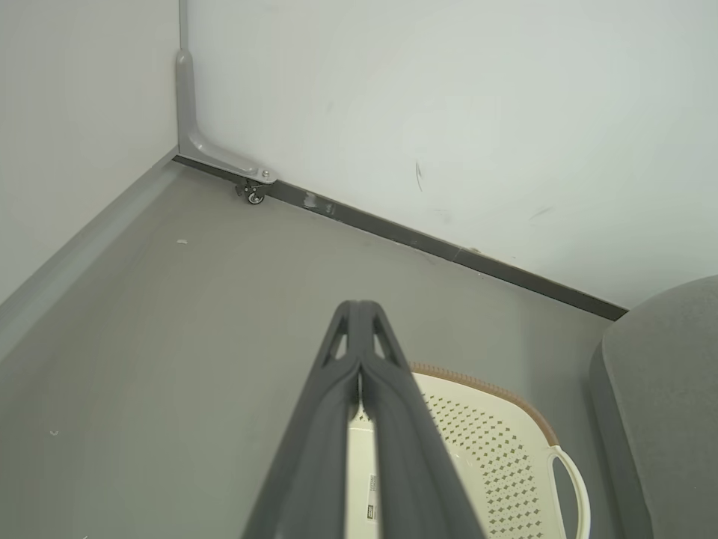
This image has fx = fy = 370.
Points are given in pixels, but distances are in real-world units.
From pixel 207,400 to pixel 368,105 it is 60 centimetres.
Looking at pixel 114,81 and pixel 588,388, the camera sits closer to pixel 114,81.
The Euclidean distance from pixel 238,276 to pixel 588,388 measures 76 centimetres.
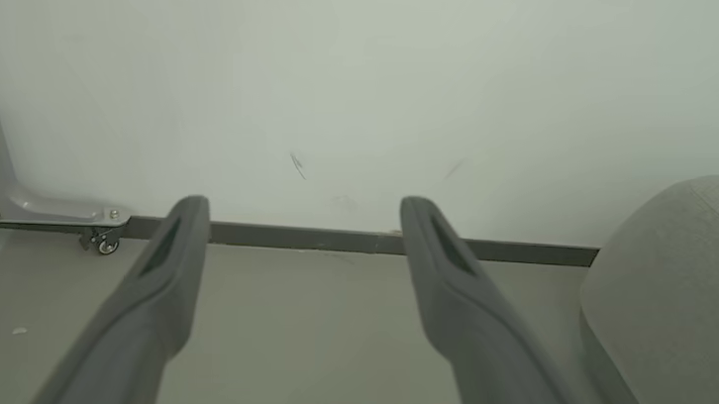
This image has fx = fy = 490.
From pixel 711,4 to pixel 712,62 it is 10 centimetres.
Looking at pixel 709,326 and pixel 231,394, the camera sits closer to pixel 709,326.
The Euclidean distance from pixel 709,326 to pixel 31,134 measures 98 centimetres.
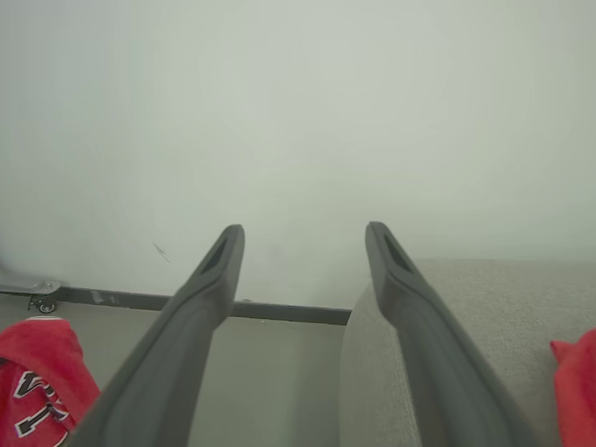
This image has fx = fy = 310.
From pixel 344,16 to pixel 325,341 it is 66 centimetres.
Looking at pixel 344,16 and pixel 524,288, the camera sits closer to pixel 524,288.
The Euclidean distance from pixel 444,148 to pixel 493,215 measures 18 centimetres.
